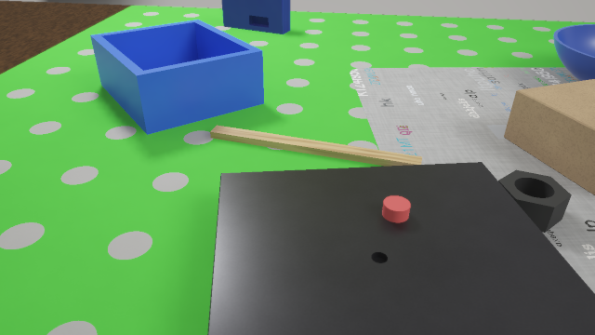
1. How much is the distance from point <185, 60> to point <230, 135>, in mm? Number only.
160
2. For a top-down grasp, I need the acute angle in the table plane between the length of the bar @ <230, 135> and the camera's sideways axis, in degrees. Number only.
17
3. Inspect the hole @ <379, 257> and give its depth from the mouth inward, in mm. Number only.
3
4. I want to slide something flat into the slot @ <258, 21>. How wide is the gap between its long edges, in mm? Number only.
12
